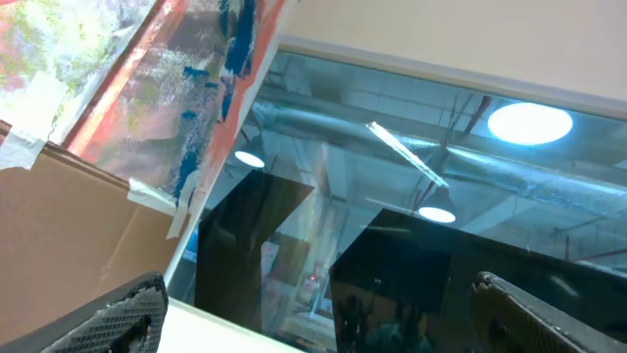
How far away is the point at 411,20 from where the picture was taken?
1062 mm

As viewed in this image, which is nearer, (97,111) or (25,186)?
(25,186)

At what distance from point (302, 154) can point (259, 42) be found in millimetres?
391

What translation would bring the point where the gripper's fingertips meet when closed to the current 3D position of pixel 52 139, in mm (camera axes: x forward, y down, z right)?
(397, -92, -410)

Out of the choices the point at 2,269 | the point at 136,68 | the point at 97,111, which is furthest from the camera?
the point at 136,68

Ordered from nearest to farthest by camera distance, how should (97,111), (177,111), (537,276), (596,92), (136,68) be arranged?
(97,111) < (136,68) < (177,111) < (537,276) < (596,92)

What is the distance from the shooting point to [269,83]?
1.11 meters

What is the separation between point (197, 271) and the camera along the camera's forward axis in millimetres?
906

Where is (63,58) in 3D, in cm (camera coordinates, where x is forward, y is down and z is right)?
(48.1, -18.1, -38.6)

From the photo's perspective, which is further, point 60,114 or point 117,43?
point 117,43

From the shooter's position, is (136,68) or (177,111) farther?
(177,111)

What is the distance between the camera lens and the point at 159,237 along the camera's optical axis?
0.80 meters

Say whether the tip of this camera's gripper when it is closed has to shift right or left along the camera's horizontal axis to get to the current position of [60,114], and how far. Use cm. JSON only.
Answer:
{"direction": "left", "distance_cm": 40.1}

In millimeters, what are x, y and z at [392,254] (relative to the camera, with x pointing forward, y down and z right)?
(872, 212, 211)

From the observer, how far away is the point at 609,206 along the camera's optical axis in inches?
34.66

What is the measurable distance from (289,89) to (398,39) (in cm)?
40.1

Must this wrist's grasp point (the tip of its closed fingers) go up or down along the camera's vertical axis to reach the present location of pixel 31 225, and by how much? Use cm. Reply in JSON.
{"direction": "down", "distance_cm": 4.1}

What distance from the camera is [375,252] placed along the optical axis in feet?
2.88

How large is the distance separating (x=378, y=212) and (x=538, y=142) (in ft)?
1.78

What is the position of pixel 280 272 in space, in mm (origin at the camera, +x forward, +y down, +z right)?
(884, 264, -97)

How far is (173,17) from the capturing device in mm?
664

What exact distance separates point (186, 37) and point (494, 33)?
920 millimetres

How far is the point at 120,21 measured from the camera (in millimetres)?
553

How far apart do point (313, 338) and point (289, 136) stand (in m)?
0.59

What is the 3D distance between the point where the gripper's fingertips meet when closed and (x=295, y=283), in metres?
0.82

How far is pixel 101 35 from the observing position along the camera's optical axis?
1.731ft

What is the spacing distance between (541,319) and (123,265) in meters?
0.81
